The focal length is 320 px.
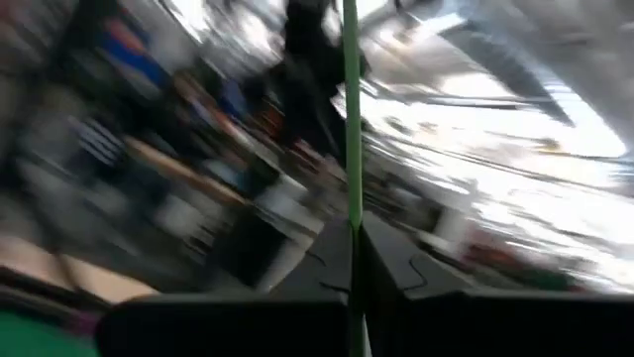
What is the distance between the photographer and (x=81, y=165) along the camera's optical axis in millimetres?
2065

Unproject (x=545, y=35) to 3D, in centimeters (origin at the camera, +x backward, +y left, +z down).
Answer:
(-273.9, -197.5, -121.3)

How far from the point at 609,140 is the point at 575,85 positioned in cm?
74.4

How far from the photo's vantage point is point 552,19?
259.6 cm

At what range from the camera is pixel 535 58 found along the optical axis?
284.2 centimetres

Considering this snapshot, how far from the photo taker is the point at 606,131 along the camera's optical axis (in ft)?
10.152

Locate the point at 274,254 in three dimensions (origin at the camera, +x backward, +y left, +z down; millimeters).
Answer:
(-2598, 333, 630)

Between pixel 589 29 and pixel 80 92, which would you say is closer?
pixel 80 92

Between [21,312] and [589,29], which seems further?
[589,29]

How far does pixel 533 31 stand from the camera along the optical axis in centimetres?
273.0

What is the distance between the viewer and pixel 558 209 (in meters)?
3.425

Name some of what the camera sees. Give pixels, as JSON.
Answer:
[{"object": "thin green stem", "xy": [351, 118]}]

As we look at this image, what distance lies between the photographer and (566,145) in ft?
10.930

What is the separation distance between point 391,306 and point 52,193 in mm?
2592

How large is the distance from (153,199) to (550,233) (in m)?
3.885

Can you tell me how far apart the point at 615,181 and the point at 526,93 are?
1356 mm

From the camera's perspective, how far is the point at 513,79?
9.809 feet
